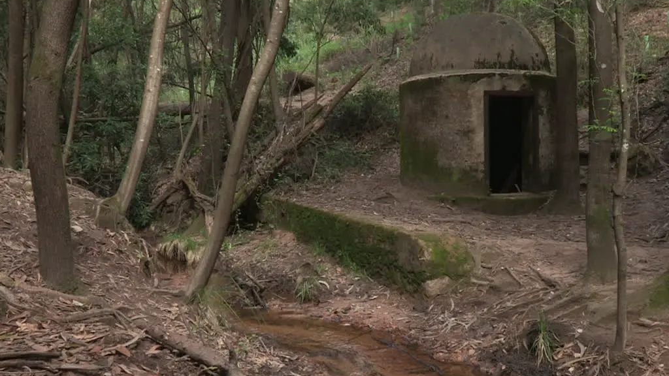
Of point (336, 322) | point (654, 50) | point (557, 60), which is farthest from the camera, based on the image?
point (654, 50)

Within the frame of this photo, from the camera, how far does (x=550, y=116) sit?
11.9 metres

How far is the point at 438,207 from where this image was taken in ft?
37.6

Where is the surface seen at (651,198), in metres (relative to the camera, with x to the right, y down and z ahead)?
(5.64, 0.18, 11.29)

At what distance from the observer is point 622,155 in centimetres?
562

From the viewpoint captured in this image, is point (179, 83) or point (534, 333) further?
point (179, 83)

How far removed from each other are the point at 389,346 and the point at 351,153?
7.72 meters

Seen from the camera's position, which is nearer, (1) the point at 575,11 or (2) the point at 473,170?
(1) the point at 575,11

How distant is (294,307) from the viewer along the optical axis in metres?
9.44

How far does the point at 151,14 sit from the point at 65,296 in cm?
1708

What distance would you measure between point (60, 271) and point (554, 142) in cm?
932

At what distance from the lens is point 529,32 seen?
40.6 ft

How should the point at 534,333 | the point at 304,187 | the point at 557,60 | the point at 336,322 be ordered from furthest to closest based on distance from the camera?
the point at 304,187
the point at 557,60
the point at 336,322
the point at 534,333

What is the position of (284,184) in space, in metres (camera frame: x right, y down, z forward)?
(-1.06, -0.08, 13.69)

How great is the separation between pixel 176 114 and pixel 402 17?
13.0 meters

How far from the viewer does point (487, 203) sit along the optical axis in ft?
37.2

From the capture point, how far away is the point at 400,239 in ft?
30.2

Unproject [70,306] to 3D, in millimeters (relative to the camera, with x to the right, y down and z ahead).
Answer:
(-1862, 839, 4606)

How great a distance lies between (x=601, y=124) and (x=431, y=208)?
4809 mm

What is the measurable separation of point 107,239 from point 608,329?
5.30m

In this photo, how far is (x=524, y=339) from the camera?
22.0 ft

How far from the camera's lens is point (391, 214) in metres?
11.1

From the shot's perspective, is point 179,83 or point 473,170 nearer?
point 473,170
